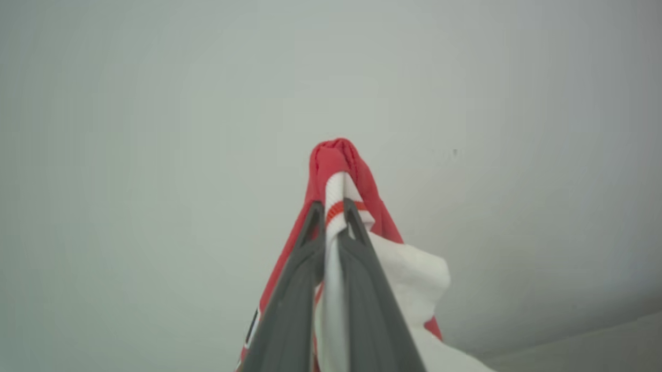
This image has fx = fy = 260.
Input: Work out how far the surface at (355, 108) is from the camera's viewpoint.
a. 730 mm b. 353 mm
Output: b. 353 mm
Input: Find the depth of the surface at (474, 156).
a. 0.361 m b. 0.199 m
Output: a. 0.361 m
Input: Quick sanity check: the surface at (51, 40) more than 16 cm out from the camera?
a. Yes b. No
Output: a. Yes
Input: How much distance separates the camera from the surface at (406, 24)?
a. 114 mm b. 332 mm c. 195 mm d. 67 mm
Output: b. 332 mm
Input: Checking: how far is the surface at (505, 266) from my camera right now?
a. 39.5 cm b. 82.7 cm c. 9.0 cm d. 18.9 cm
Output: a. 39.5 cm
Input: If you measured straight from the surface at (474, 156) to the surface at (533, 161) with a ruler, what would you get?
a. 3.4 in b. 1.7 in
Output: a. 3.4 in
